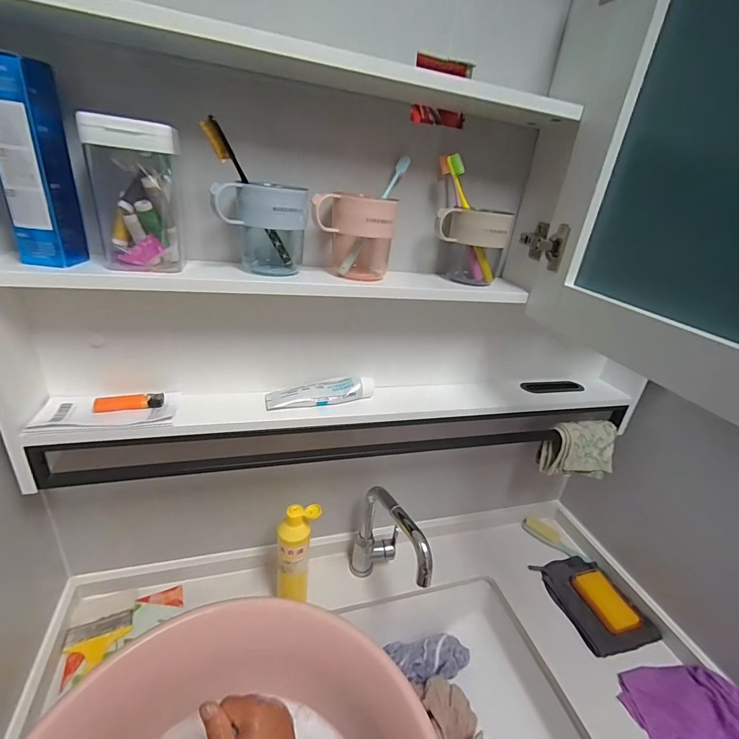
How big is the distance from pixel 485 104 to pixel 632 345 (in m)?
0.376

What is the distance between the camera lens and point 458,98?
0.538 m

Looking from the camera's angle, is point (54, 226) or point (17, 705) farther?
point (17, 705)

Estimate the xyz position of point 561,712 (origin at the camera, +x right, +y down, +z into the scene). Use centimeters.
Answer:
(32.2, 57.5, 65.6)

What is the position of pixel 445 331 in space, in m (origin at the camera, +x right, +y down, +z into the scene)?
(0.137, -0.069, 0.702)

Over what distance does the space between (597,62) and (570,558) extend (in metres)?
0.891

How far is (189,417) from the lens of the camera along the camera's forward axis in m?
0.529

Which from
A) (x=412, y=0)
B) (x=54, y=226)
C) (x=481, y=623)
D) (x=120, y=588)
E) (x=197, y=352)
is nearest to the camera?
(x=54, y=226)

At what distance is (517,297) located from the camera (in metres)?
0.575

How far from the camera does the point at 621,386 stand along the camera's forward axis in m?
0.751

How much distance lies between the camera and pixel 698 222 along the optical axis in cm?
39.0

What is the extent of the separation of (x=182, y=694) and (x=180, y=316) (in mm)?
522

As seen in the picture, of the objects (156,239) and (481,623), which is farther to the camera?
(481,623)

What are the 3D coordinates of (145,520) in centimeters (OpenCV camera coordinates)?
(-45.1, 30.4, 78.7)

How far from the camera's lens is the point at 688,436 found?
25.04 inches

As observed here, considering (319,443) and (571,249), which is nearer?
(571,249)

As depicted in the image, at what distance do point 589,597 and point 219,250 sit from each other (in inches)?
35.66

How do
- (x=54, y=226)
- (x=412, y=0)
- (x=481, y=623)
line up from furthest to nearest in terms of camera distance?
1. (x=481, y=623)
2. (x=412, y=0)
3. (x=54, y=226)

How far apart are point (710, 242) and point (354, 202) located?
36.8cm

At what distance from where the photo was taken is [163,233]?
43.8 cm

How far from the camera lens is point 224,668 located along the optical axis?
531 millimetres

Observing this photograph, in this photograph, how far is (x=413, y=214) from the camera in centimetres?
58.0

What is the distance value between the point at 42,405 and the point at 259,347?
290 millimetres
